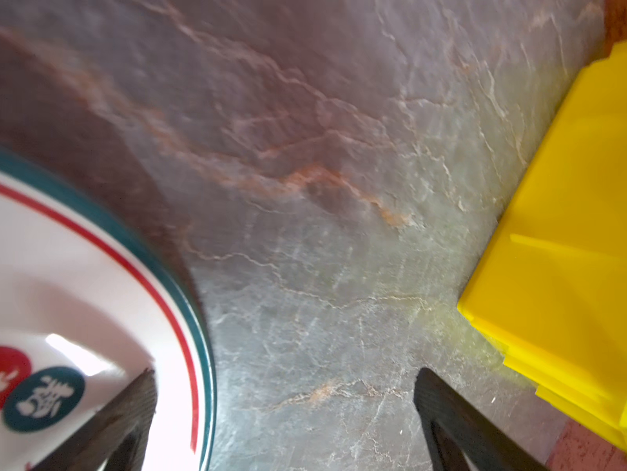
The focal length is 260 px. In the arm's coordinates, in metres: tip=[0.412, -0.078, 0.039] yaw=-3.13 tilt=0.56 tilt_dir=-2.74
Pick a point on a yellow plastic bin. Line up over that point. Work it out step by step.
Yellow plastic bin: pixel (564, 295)
Going straight down, the gripper lands at: (255, 339)
Error right in the image ~ 0.176 m
Error up in the image ~ -0.003 m
Image right, in the arm's axes = (cos(yaw), sin(yaw)) = (cos(-3.13), sin(-3.13)) = (-1.000, -0.012)
Image up, in the arm's axes = (-sin(yaw), cos(yaw)) = (0.012, -1.000)
Move = error right * image right + error up * image up = 0.176 * (-1.000, -0.012) + (-0.003) * (0.012, -1.000) = (-0.176, 0.001) m
Target = tip + move = (0.412, -0.078) + (-0.176, 0.001) = (0.236, -0.077) m
Distance to move = sqrt((-0.176)**2 + 0.001**2) = 0.176 m
Lined up before the move (within 0.02 m)? 0.176 >= 0.02, so no
